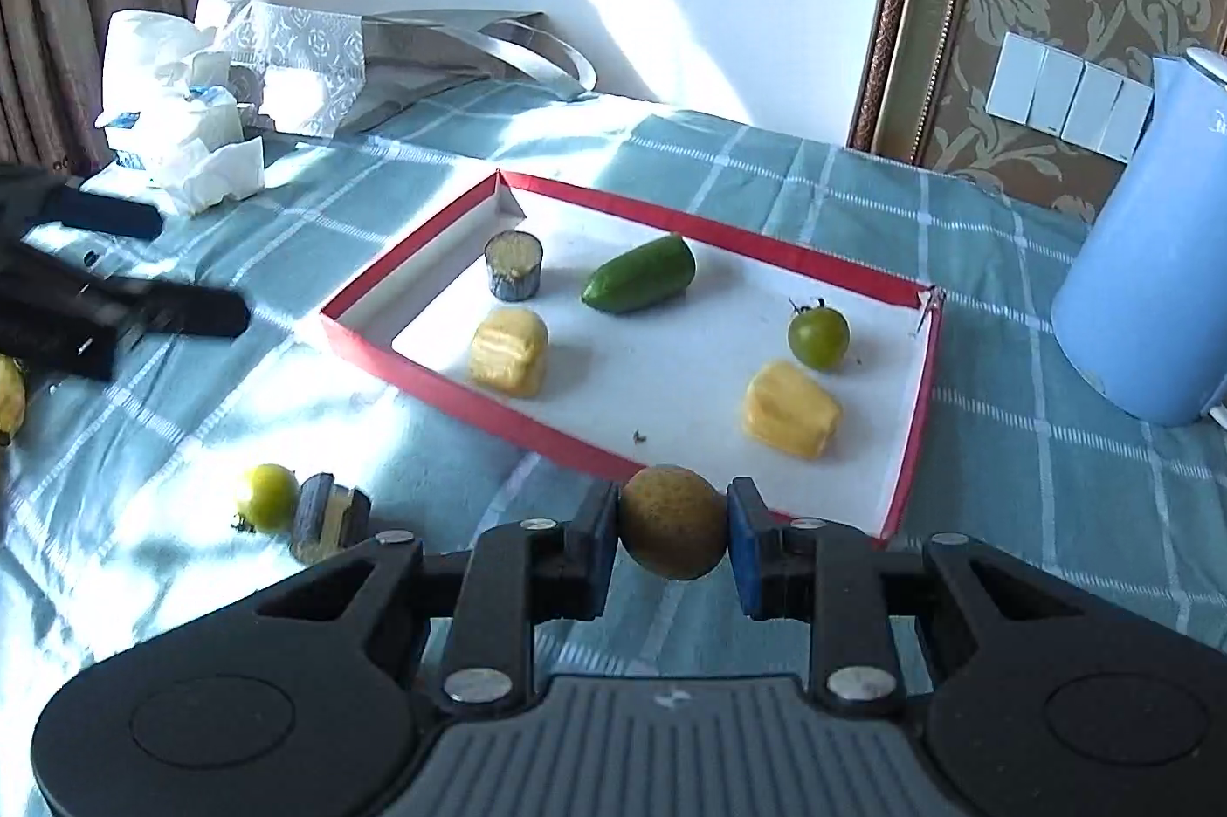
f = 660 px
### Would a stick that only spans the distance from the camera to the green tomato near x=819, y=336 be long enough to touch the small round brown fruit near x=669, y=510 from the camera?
yes

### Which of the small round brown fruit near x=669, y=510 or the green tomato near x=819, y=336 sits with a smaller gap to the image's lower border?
the small round brown fruit

